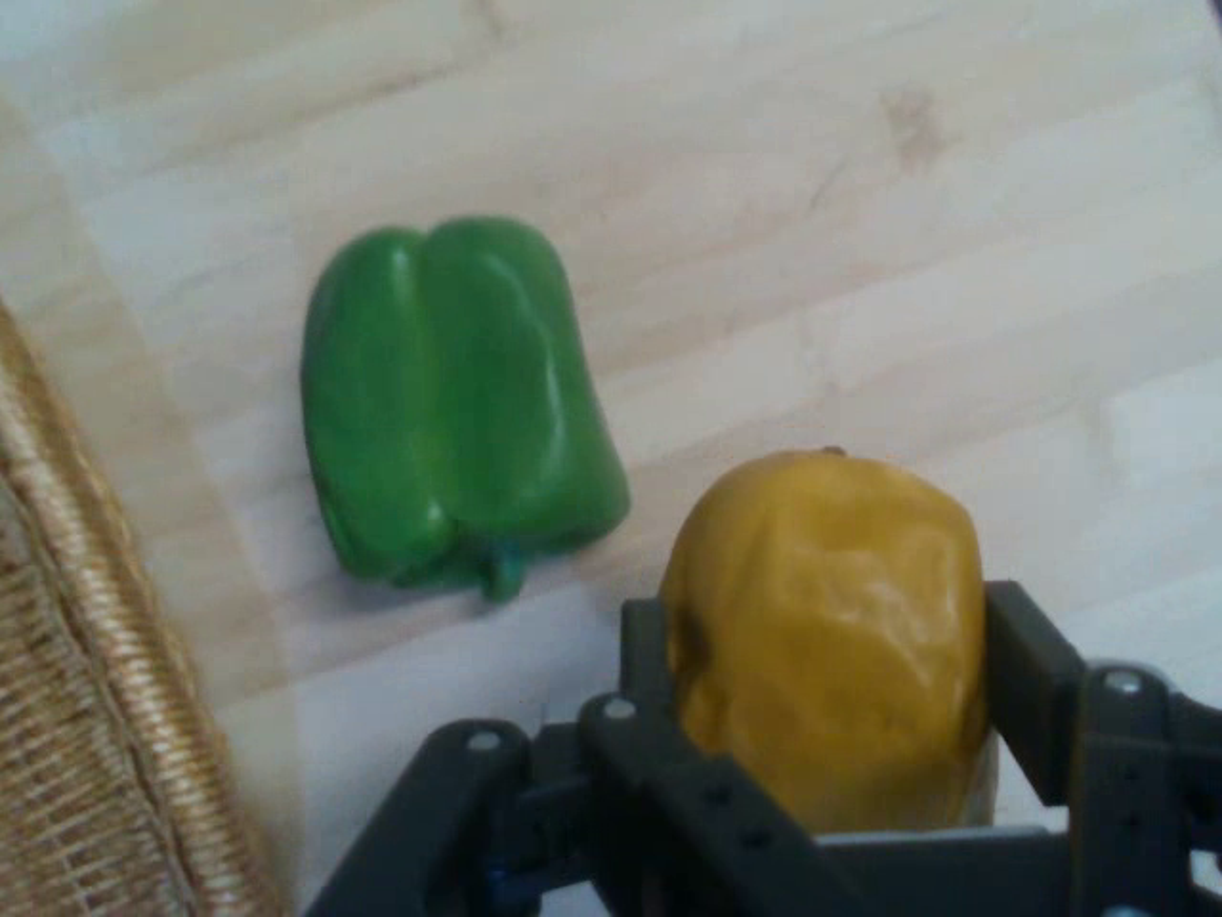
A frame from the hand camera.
[request] Let's figure out how wide the green pepper is.
1. 3.5 inches
2. 2.4 inches
3. 5.0 inches
4. 7.1 inches
[reply] 2
[request] For the log: distance between the board at (x=917, y=230) and the green pepper at (x=455, y=402)?
1. 2.6 inches
2. 5.0 inches
[reply] 2
[request] Along whichever side is longest, how long is the green pepper?
1. 1.8 inches
2. 6.7 inches
3. 12.9 inches
4. 3.5 inches
[reply] 4
